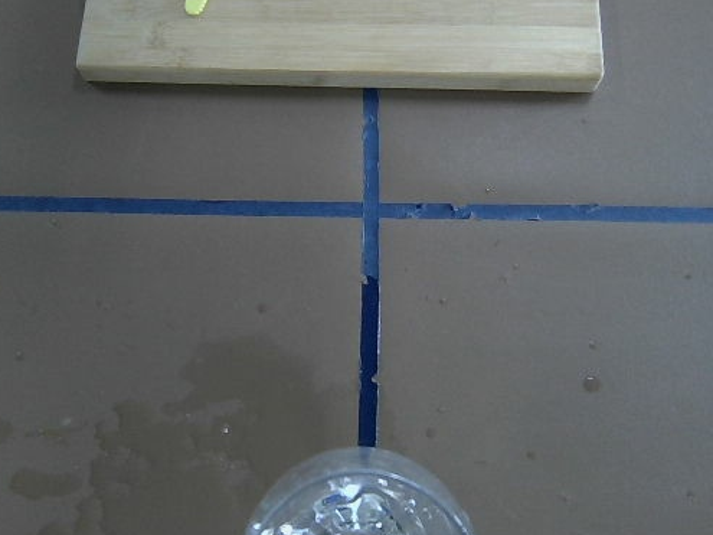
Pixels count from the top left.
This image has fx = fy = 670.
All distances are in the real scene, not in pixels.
How distant is the point at column 425, row 392 from the point at column 234, row 441? about 11.1 centimeters
Work out how far the point at column 232, row 319 is from the camera's viewpoint. about 38.7 centimeters
Where along the depth axis is the point at column 234, row 441, counting from the camera? about 36.6 centimeters
how far is it the point at column 661, row 421 to the point at column 693, row 64 about 23.0 centimeters
Quick one: the point at column 693, row 64 or the point at column 661, row 421, which is farther out from the camera? the point at column 693, row 64
How much distance separates the camera from the point at column 536, row 325? about 38.8 centimeters
So how far away from us is the point at column 284, row 62 in this picture? about 42.0 centimeters
Please give distance of the point at column 232, row 319 from the point at column 284, row 62. about 16.4 centimeters
